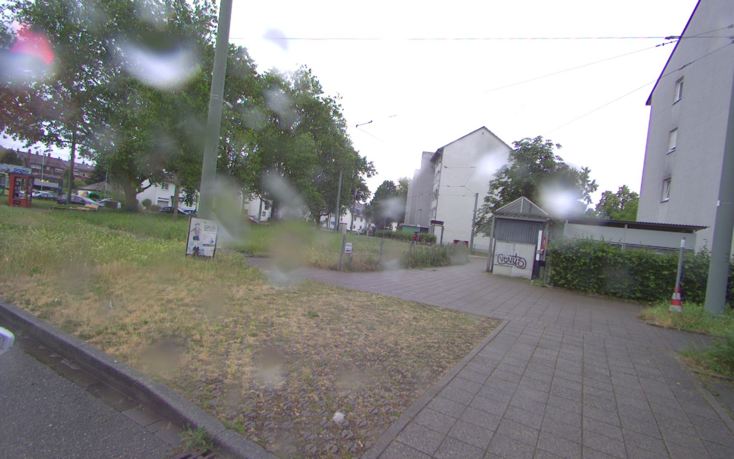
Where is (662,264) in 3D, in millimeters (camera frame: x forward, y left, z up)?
(11009, -8585, -692)

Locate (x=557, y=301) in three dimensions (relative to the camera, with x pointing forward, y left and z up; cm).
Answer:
(984, -492, -156)

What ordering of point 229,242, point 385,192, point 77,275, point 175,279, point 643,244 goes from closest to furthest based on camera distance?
point 77,275 → point 175,279 → point 643,244 → point 229,242 → point 385,192

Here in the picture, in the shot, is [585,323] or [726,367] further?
[585,323]

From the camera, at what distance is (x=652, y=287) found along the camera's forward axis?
11068 mm

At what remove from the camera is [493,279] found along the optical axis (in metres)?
13.4

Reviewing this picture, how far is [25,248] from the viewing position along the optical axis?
658 centimetres

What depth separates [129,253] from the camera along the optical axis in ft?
24.7

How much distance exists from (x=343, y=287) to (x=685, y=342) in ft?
21.4

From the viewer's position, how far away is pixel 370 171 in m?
48.4

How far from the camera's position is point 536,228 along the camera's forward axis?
50.9 ft

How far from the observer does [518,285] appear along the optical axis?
12.2 m

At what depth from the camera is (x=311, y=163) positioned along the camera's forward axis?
34.1m

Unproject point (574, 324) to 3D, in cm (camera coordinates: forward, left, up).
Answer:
(741, -405, -161)

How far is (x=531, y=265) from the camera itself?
1527 centimetres

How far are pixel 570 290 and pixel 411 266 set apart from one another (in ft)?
20.0

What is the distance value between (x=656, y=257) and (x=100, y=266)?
46.5 ft

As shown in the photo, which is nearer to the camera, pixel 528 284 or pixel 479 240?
pixel 528 284

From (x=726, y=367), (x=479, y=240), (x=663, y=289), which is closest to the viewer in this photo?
(x=726, y=367)

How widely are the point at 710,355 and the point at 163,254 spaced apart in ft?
31.9

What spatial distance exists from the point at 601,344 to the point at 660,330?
2.51 meters

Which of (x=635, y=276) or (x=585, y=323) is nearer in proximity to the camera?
(x=585, y=323)

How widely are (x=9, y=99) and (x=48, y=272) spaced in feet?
90.9
